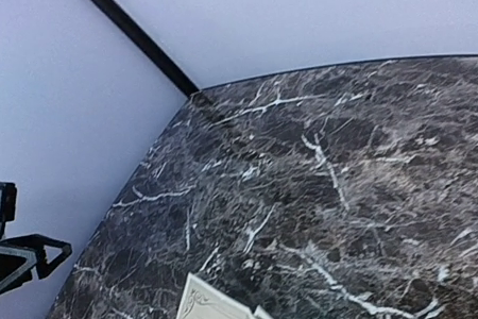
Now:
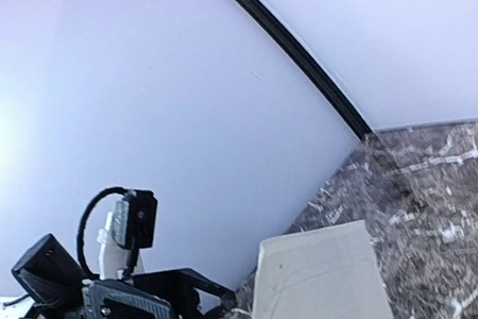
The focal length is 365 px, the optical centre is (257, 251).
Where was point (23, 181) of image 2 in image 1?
out of view
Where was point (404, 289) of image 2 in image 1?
[210, 226]
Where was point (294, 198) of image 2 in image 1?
[128, 160]
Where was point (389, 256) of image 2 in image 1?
[199, 200]
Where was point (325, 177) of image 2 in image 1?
[155, 136]
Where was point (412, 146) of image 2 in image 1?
[228, 100]
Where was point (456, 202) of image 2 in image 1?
[256, 146]
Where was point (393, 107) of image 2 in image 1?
[214, 66]
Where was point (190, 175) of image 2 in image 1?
[30, 151]
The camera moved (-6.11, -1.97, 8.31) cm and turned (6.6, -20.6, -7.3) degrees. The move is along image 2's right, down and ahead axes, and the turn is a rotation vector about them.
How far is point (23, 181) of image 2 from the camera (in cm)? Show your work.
Match in image 1: out of view, so can't triangulate
Estimated depth ≈ 60.8 cm
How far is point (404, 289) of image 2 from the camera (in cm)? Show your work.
Match in image 1: (210, 226)
Lens distortion: too large to triangulate
Estimated depth ≈ 42.3 cm
